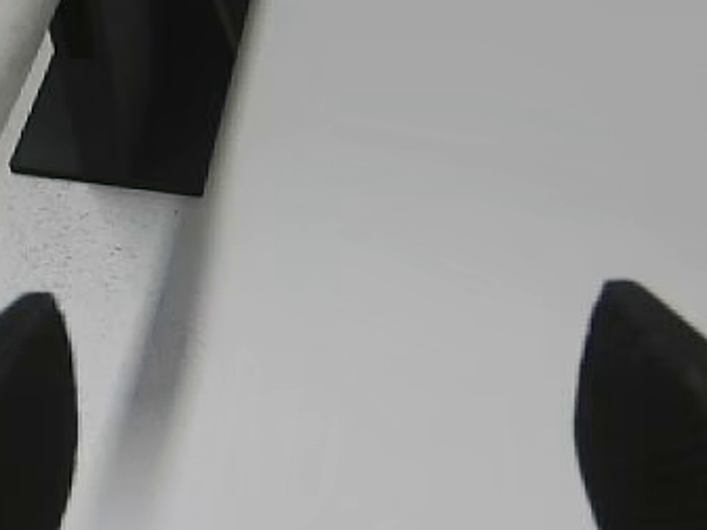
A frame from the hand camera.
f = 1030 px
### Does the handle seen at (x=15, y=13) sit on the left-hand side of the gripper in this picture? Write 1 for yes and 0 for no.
1

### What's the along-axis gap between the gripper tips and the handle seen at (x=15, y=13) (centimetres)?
17.1

